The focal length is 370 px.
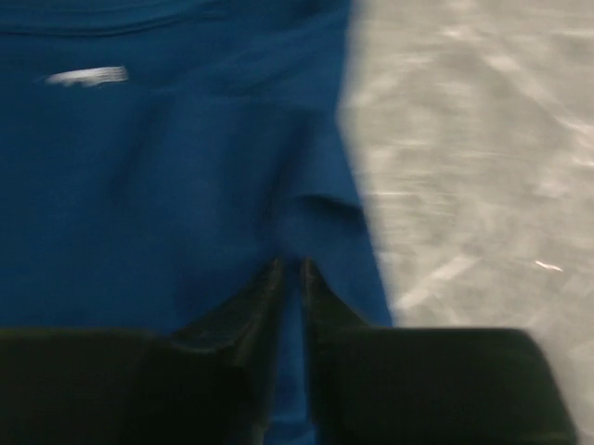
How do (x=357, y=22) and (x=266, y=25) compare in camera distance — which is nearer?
(x=266, y=25)

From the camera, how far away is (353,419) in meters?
0.049

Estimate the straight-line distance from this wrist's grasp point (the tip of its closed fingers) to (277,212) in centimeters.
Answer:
2.7

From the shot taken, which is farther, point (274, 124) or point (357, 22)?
point (357, 22)

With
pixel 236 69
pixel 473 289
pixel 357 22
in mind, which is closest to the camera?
pixel 236 69

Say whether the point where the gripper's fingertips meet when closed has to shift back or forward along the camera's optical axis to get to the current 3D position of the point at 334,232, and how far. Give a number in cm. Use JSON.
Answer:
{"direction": "forward", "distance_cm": 3.0}

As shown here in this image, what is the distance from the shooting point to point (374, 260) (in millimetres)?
193

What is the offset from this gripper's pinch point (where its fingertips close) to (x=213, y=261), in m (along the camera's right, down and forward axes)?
(-0.033, -0.001, 0.005)

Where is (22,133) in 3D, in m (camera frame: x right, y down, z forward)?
(-0.096, -0.030, 0.123)

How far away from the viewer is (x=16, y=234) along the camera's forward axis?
125 millimetres

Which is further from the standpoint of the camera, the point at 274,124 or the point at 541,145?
the point at 541,145

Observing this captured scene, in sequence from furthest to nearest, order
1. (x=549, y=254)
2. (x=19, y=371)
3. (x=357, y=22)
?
(x=549, y=254) > (x=357, y=22) > (x=19, y=371)

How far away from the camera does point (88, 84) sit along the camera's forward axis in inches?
5.10

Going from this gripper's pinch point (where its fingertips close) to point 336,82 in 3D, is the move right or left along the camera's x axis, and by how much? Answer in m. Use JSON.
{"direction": "right", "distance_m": 0.019}

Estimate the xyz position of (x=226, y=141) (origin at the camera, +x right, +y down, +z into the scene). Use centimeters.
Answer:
(-3.2, -3.3, 15.0)

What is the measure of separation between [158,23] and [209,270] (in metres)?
0.099

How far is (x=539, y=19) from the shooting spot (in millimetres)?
240

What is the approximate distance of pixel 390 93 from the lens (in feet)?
0.646

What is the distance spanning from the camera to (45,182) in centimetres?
12.6

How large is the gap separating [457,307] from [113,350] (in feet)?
0.812

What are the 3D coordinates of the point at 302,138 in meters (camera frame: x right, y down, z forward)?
(-0.001, -0.035, 0.157)

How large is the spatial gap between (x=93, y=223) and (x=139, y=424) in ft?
0.372

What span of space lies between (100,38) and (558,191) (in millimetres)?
310

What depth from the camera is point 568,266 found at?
30.1cm

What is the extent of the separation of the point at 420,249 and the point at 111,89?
18.1 cm

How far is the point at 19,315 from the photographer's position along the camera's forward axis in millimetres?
130

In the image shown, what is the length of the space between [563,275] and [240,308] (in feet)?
1.011
